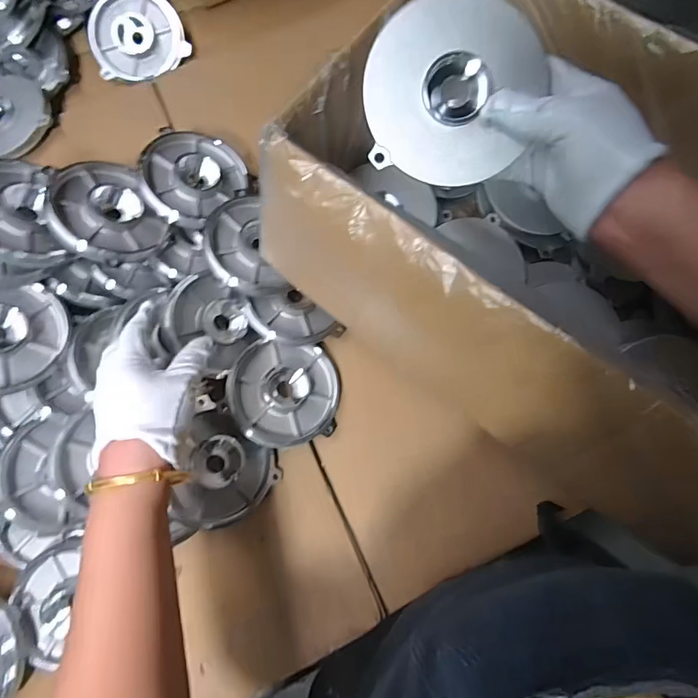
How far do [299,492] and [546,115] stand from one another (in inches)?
16.00

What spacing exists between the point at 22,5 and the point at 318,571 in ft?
2.52

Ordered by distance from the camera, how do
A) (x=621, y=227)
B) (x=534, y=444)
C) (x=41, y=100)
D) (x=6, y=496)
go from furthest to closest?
1. (x=41, y=100)
2. (x=6, y=496)
3. (x=534, y=444)
4. (x=621, y=227)

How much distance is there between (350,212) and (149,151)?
11.17 inches

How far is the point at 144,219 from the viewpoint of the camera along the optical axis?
47.8cm

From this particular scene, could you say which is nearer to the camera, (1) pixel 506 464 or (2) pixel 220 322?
(1) pixel 506 464

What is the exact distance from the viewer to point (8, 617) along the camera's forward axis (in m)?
0.46

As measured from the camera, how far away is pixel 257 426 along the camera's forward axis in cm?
47.0

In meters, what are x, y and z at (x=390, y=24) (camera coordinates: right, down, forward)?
(0.025, -0.198, 0.260)

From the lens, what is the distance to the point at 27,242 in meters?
0.43

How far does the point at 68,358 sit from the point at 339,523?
30.7 centimetres

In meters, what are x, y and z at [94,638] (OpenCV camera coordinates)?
(-0.141, 0.160, 0.280)

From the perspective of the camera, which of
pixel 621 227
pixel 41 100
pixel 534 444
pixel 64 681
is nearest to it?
pixel 621 227

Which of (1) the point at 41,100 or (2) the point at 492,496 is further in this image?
(1) the point at 41,100

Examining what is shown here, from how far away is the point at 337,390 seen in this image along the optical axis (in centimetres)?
50.0

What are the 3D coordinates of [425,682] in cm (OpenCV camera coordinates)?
(3.7, 15.5, 22.8)

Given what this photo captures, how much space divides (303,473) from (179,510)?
0.396ft

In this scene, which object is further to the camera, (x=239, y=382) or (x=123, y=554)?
(x=239, y=382)

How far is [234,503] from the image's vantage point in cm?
46.4

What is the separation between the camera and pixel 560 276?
0.45 metres

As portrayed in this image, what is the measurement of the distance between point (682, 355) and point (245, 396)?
0.40 metres

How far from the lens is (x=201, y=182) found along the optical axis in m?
0.50

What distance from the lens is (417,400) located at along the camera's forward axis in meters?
0.48
